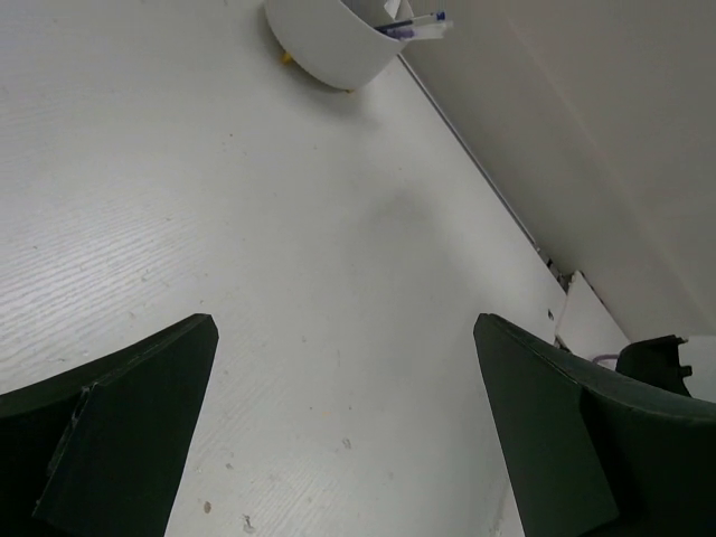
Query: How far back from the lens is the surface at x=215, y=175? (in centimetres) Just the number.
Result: 34.7
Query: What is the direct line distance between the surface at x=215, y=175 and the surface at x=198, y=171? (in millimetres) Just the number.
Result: 13
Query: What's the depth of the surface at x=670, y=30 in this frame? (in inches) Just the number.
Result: 21.0
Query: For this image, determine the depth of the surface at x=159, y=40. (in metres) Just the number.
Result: 0.366
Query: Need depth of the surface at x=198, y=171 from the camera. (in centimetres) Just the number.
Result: 33.9
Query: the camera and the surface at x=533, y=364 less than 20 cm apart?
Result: yep
